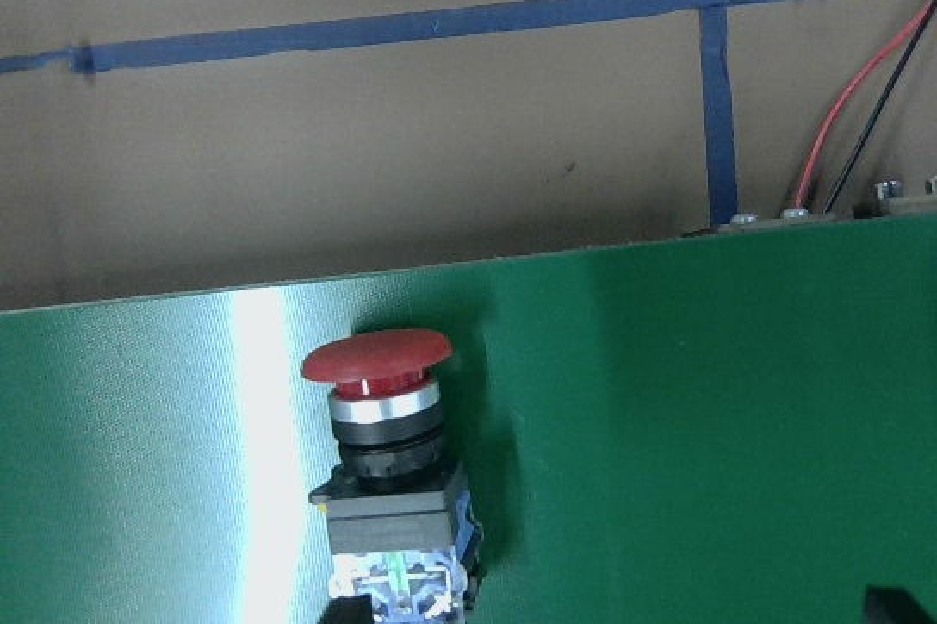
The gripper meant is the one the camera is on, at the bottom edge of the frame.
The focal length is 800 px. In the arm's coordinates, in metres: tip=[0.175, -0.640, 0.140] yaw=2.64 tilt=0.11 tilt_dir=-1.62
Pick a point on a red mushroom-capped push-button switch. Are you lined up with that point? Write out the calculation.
Red mushroom-capped push-button switch: at (372, 364)
Going straight down, the gripper lands at: (610, 518)
Gap right in the image ≈ -0.062 m
Gap up in the image ≈ 0.048 m
Image right, in the arm's axes = (cos(yaw), sin(yaw)) = (cos(2.64), sin(2.64)) = (-0.877, 0.481)
Image up, in the arm's axes = (-sin(yaw), cos(yaw)) = (-0.481, -0.877)
Move = gap right · image right + gap up · image up = -0.062 · (-0.877, 0.481) + 0.048 · (-0.481, -0.877) = (0.031, -0.072) m
Goal = tip + move = (0.175, -0.640) + (0.031, -0.072) = (0.206, -0.712) m
Distance to move = √(0.031² + (-0.072)²) = 0.078 m
Lined up (within 0.02 m)? 0.078 ≥ 0.02, so no
